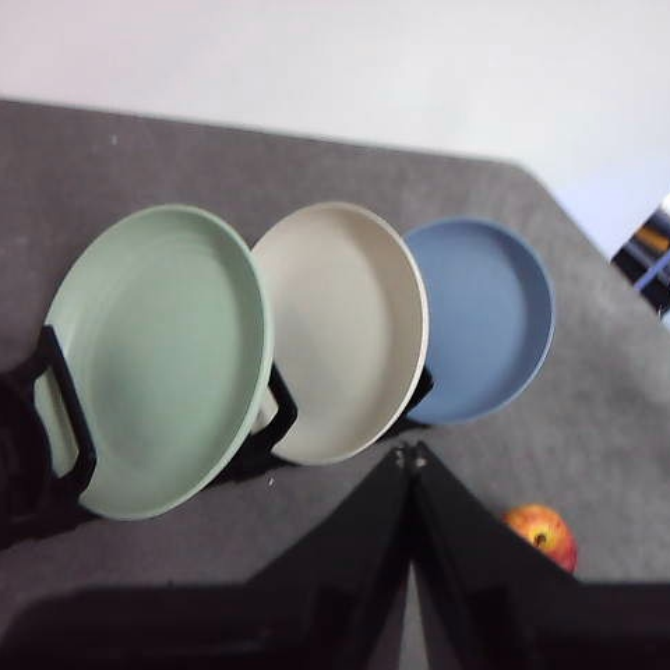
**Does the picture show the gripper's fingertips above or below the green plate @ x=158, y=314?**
below

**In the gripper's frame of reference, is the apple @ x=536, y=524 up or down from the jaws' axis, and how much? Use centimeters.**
25.8 centimeters down

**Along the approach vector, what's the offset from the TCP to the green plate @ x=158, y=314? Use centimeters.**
about 29.6 centimeters

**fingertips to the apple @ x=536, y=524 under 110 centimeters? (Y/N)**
Y

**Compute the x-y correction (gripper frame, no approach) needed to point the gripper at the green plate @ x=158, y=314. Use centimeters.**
17.1 centimeters to the left, then 6.7 centimeters down

